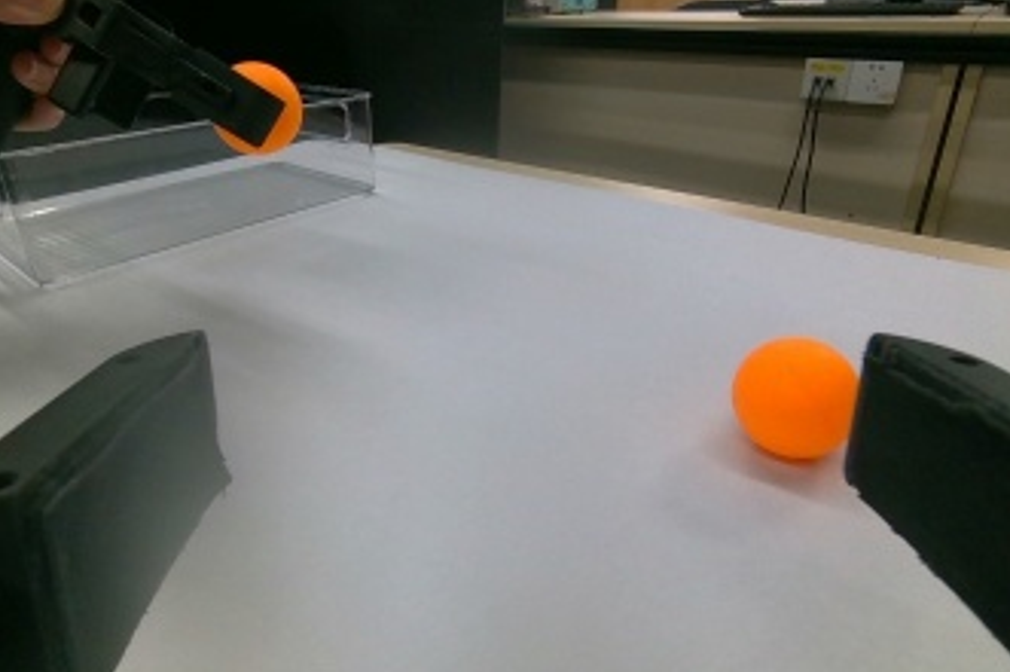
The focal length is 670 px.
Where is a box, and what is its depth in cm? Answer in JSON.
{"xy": [86, 203], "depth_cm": 37.5}
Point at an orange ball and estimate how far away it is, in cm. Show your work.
Position in the image: (794, 383)
Edges: (794, 337), (794, 459)
Size in pixels = 459 - 337 = 122 px
Physical size: about 3.9 cm
Depth = focal length * physical size / size in pixels = 670 * 3.9 / 122 = 21.4 cm
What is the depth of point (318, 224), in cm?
46.8
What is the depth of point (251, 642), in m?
0.167
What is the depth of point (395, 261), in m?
0.400
